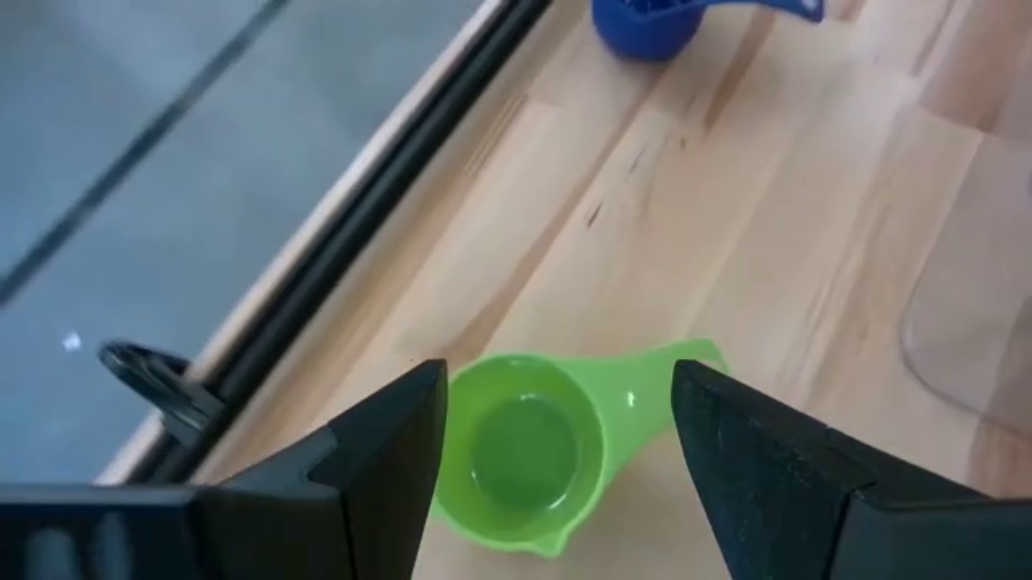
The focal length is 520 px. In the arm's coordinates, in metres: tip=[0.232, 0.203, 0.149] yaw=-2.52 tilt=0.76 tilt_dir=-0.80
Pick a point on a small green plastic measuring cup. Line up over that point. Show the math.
Small green plastic measuring cup: pixel (553, 418)
Spot straight below the gripper: (586, 456)
Error right in the image ≈ -0.015 m
Error up in the image ≈ 0.020 m
Image right, in the arm's axes = (cos(yaw), sin(yaw)) = (cos(-2.52), sin(-2.52)) = (-0.813, -0.582)
Image up, in the arm's axes = (-sin(yaw), cos(yaw)) = (0.582, -0.813)
Move = error right · image right + error up · image up = -0.015 · (-0.813, -0.582) + 0.020 · (0.582, -0.813) = (0.024, -0.008) m
Goal = tip + move = (0.232, 0.203) + (0.024, -0.008) = (0.256, 0.195) m
Distance to move = √(0.024² + (-0.008)²) = 0.025 m
Lined up before the move (within 0.02 m)? 0.025 ≥ 0.02, so no
